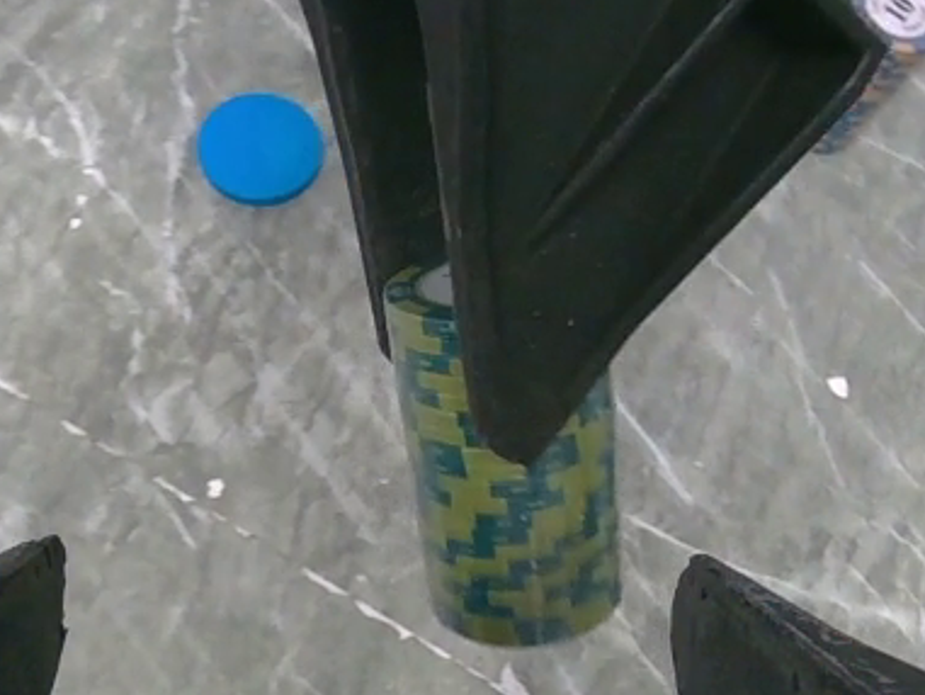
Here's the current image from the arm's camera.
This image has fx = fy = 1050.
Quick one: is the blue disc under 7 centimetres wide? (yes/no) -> yes
